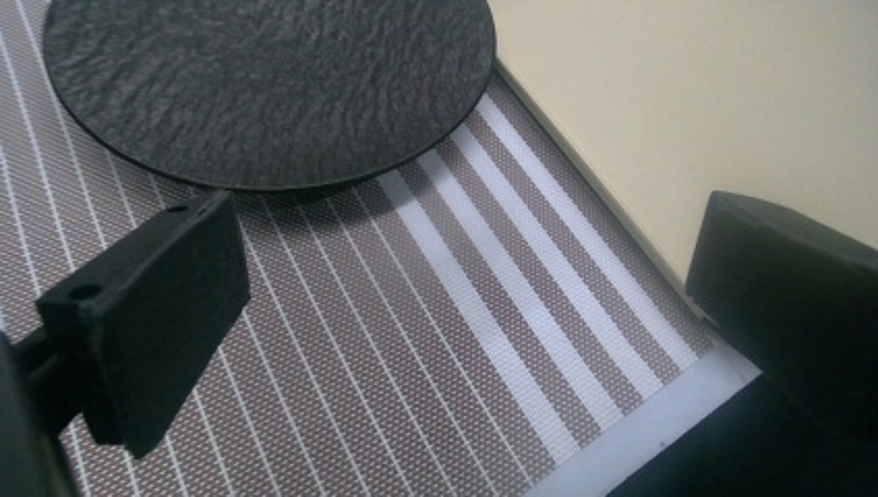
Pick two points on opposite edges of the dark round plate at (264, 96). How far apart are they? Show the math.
Actual span: about 18.0 cm
Opposite edges: (59, 95), (479, 95)
Span in pixels = 479 - 59 = 420 px
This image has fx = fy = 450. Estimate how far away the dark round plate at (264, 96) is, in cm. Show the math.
Depth = focal length * actual span / span in pixels = 450 * 18.0 / 420 = 19.3 cm
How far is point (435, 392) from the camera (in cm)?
17.1
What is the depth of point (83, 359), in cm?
5.5
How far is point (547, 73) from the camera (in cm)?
25.4
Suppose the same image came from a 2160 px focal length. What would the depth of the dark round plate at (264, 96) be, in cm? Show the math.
Depth = focal length * actual span / span in pixels = 2160 * 18.0 / 420 = 92.6 cm
